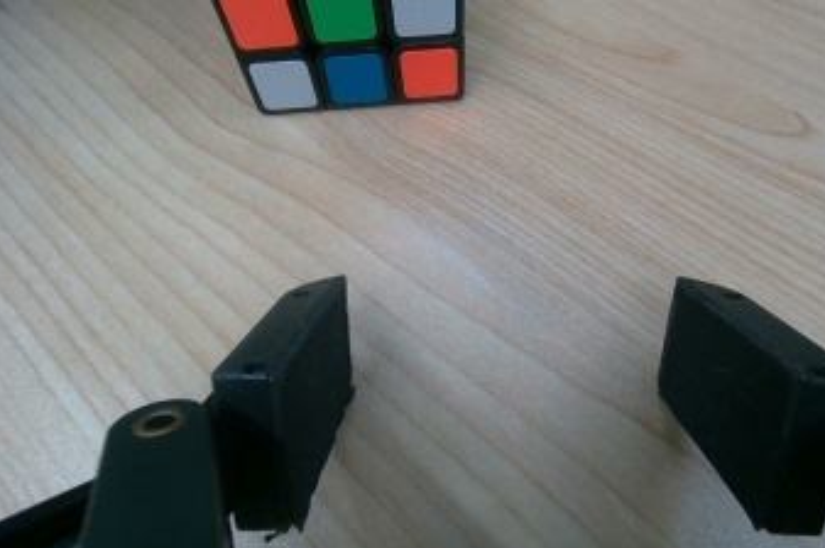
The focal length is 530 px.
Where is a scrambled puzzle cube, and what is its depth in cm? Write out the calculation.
Position in the image: (331, 55)
Edges: (238, 57), (463, 57)
Span in pixels = 463 - 238 = 225 px
Real span ≈ 5.4 cm
Depth = focal length · real span / span in pixels = 530 · 5.4 / 225 = 12.7 cm
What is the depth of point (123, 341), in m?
0.110
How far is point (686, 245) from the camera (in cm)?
12.1
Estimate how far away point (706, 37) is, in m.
0.159
